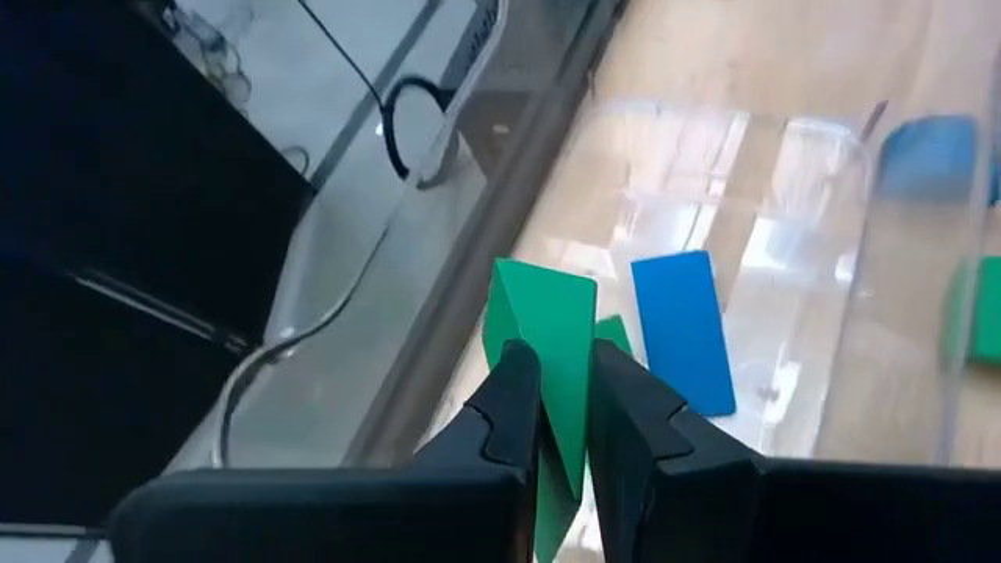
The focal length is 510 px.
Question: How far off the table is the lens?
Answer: 20.0 cm

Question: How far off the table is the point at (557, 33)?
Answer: 2.8 cm

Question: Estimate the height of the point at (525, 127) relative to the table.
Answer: 1.5 cm

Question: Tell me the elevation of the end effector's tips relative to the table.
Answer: 9.7 cm

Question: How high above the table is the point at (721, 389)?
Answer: 0.0 cm

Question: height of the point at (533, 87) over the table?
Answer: 2.2 cm

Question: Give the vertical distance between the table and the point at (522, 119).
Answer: 1.8 cm

